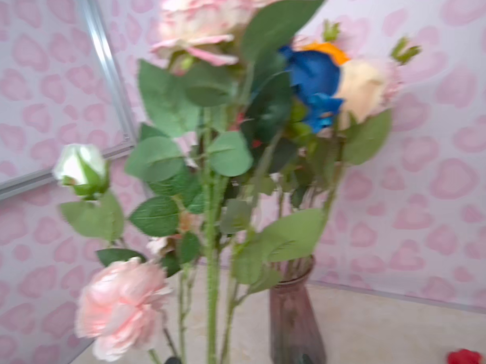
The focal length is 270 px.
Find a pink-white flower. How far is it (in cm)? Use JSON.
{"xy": [120, 315], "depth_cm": 19.7}
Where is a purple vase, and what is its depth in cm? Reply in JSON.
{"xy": [295, 335], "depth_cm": 43.0}
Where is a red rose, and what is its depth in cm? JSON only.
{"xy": [465, 361], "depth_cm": 39.6}
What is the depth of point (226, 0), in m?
0.159
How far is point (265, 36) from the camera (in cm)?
16.3
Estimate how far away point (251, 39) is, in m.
0.163
